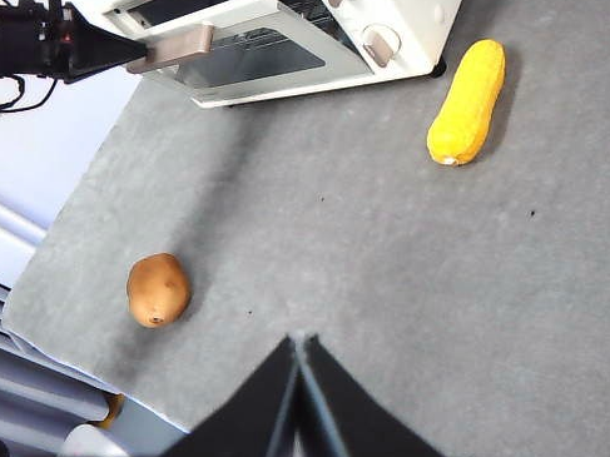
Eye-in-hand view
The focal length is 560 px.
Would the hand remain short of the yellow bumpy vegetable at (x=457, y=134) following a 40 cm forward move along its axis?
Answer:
No.
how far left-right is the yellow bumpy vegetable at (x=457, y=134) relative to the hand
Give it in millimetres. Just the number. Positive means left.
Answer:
-126
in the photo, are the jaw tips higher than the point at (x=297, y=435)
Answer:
Yes.
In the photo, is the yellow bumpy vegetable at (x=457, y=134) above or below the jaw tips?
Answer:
Above.
